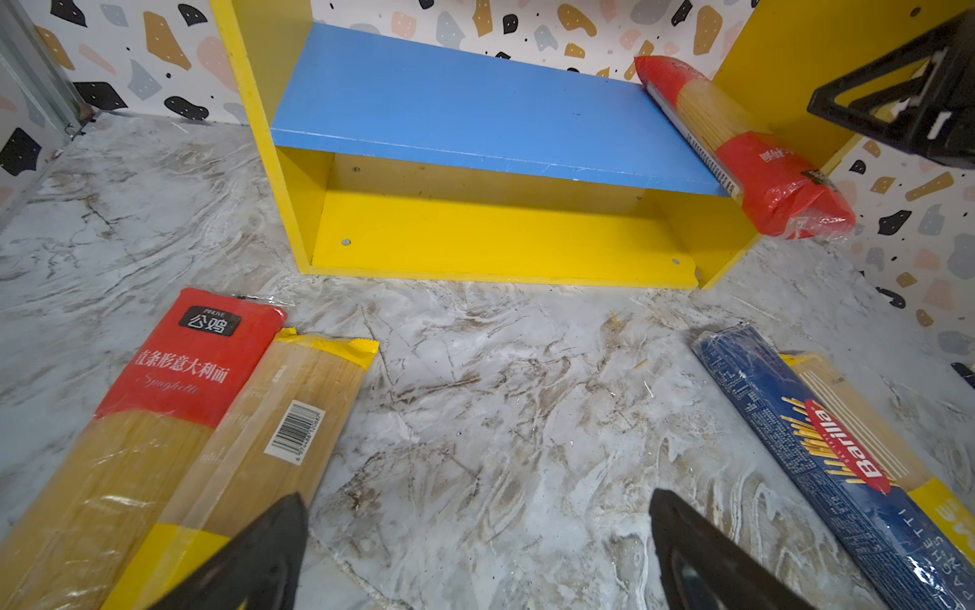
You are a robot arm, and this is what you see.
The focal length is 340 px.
1. Does the red-ended spaghetti pack near (790, 200) appear somewhere other than left of the photo's centre?
Options: yes | no
yes
2. If a spotlight crossed the photo starting at the right edge, would it light the red-ended spaghetti pack near (790, 200) before or after lighting the centre?
Options: after | before
before
